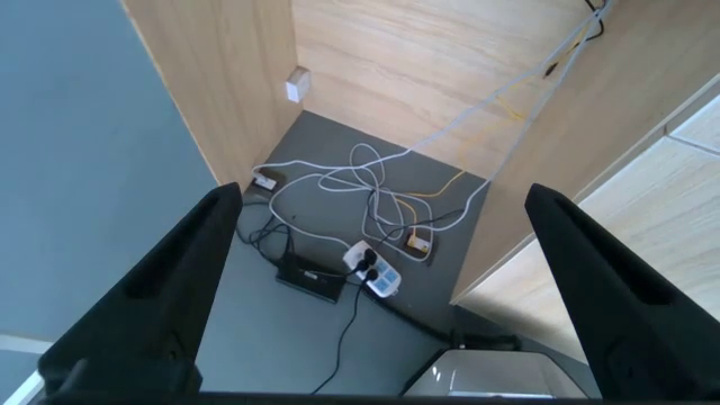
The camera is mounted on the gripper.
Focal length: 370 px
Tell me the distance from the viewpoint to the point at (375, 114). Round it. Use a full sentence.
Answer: Looking through the camera, the point at (375, 114) is about 45 inches away.
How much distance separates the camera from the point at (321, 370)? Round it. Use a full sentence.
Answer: The point at (321, 370) lies at roughly 36 inches from the camera.
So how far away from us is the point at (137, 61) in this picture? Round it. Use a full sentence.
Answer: The distance between the lens and the point at (137, 61) is 51 inches.
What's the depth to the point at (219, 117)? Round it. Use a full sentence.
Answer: The range from the camera to the point at (219, 117) is 34 inches.
